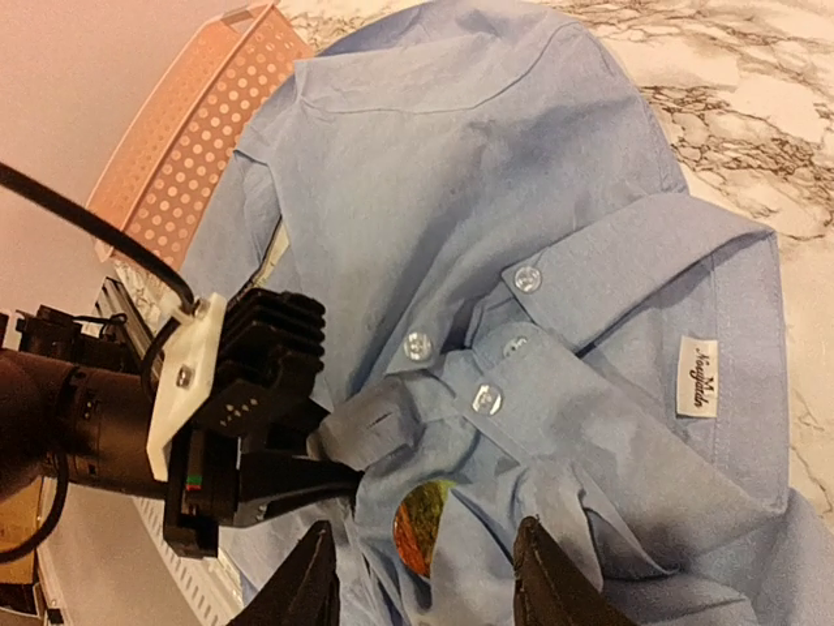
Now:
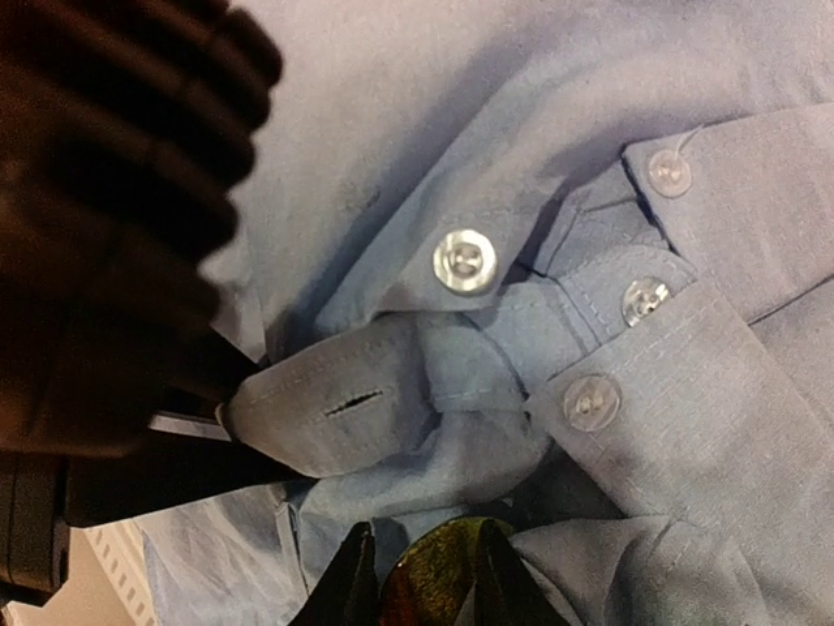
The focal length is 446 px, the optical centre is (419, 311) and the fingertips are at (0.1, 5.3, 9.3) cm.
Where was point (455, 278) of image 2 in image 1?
[414, 354]
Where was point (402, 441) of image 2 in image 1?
[405, 436]
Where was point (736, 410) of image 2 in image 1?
[567, 392]
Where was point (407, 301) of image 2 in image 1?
[396, 368]
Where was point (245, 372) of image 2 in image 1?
[324, 415]
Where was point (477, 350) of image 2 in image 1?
[435, 386]
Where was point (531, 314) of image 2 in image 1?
[458, 365]
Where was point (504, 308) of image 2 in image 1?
[445, 364]
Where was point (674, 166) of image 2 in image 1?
[528, 275]
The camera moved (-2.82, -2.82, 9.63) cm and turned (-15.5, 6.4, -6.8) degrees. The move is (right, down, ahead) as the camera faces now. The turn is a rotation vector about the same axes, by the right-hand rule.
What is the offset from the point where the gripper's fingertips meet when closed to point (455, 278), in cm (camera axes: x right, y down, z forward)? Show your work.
Match in image 1: (414, 354)
Lens distortion: small
Corrected for the turn = (414, 354) rotated by (15.5, -6.4, 6.8) degrees = (365, 228)
Shift in x = 365 − 455 = -90 px
Pixels from centre = 365 − 419 = -54 px
Depth = (focal length × move right − pixels from centre × move ahead) / shift = (446 × (-2.82) − (-54) × 9.63) / (-90) = (-1257.72 − (-520.02)) / (-90) = -737.7 / (-90) = 8.2 cm
Right of the camera = (x − centre x) × depth / focal length = (455 − 419) × 8.2 / 446 = 0.7 cm
Down from the camera = (y − centre y) × depth / focal length = (278 − 311) × 8.2 / 446 = -0.6 cm
From the fingertips = (right, down, depth) − fingertips = (0.7, -0.6, 8.2) − (0.1, 5.3, 9.3) = (0.6, -5.9, -1.1) cm
Would closing now pinch that exact spot? no
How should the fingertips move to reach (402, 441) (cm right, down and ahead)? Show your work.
Match in image 1: (405, 436)
Lens distortion: small
Corrected for the turn = (405, 436) rotated by (15.5, -6.4, 6.8) degrees = (349, 308)
Shift in y = 308 − 441 = -133 px
Pixels from centre = 308 − 311 = -3 px
Depth = (focal length × move down − pixels from centre × move ahead) / shift = (446 × (-2.82) − (-3) × 9.63) / (-133) = (-1257.72 − (-28.89)) / (-133) = -1228.83 / (-133) = 9.2 cm
Right of the camera = (x − centre x) × depth / focal length = (402 − 419) × 9.2 / 446 = -0.4 cm
Down from the camera = (y − centre y) × depth / focal length = (441 − 311) × 9.2 / 446 = 2.7 cm
From the fingertips = (right, down, depth) − fingertips = (-0.4, 2.7, 9.2) − (0.1, 5.3, 9.3) = (-0.5, -2.6, -0.1) cm
Would closing now pinch that exact spot? no
